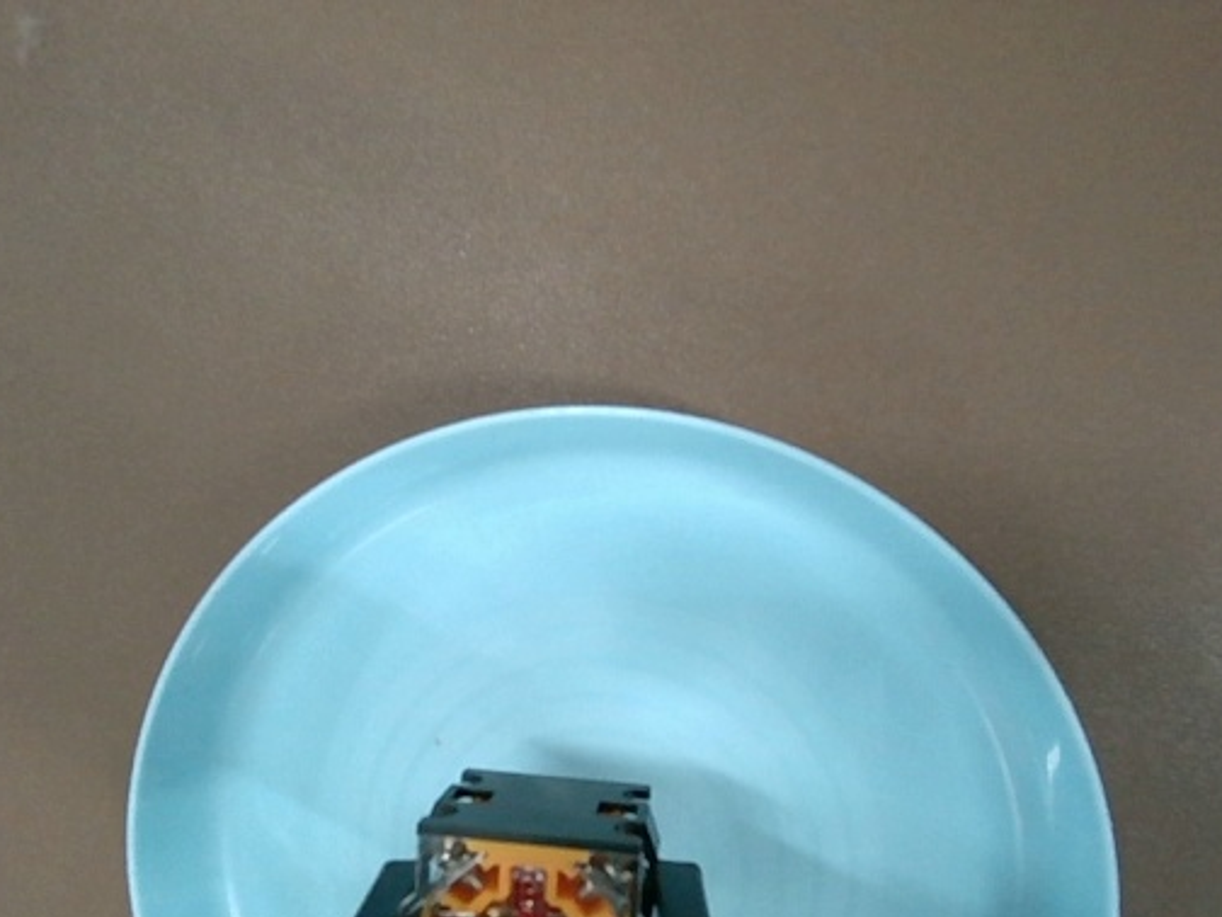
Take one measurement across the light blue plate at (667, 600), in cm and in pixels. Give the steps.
Real span ≈ 17.2 cm
Opposite edges: (155, 691), (1097, 774)
Span in the image = √((1097 - 155)² + (774 - 691)²) = 946 px
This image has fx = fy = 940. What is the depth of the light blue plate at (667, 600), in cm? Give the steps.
Distance = focal length × real span / span in the image = 940 × 17.2 / 946 = 17.1 cm
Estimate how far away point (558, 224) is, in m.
0.175
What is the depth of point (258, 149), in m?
0.181
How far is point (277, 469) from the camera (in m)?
0.190
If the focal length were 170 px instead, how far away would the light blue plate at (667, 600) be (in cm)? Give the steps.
Distance = focal length × real span / span in the image = 170 × 17.2 / 946 = 3.1 cm
